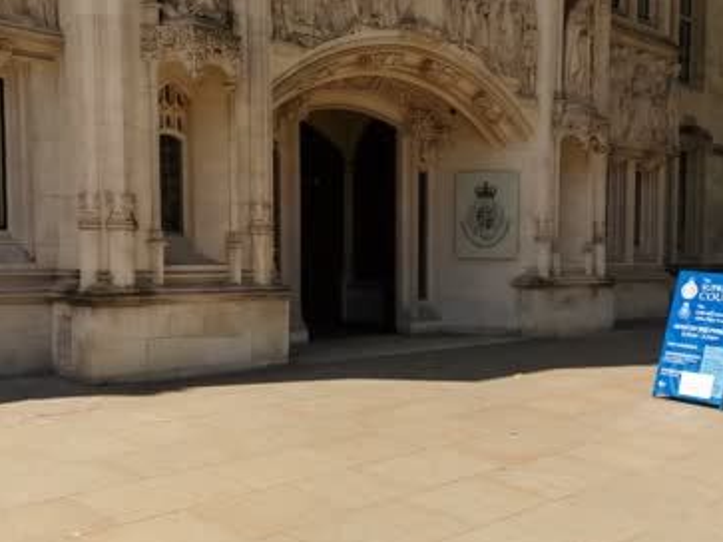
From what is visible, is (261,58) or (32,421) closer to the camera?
(32,421)

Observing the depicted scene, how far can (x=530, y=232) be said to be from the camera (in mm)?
14522

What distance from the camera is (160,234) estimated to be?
394 inches

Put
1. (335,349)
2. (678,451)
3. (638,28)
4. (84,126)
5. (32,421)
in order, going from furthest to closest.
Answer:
(638,28) > (335,349) > (84,126) > (32,421) > (678,451)

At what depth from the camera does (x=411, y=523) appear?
472 centimetres

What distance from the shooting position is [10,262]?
9986 millimetres

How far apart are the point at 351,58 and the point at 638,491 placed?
27.7 feet

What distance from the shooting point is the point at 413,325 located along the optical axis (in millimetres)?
14835

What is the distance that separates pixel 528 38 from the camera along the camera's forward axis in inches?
568

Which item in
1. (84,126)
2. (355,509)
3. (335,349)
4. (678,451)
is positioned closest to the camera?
(355,509)

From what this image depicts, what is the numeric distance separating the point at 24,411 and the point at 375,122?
9775mm

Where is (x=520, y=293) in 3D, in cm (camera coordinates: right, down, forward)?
(282, 40, 1444)

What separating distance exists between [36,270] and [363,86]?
6.24m

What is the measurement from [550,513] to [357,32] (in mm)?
8715

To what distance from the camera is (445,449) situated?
6.40 metres

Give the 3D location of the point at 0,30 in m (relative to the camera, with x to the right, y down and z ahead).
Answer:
(-3.93, -2.63, 9.58)

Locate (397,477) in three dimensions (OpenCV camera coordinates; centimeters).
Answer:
(25, 142, 565)

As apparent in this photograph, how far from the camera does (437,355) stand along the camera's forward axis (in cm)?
1193

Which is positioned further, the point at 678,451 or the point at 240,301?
the point at 240,301

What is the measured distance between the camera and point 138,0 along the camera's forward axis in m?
9.85

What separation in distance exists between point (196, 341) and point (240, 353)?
63cm

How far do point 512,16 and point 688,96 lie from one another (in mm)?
9019

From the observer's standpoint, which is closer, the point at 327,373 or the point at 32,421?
the point at 32,421
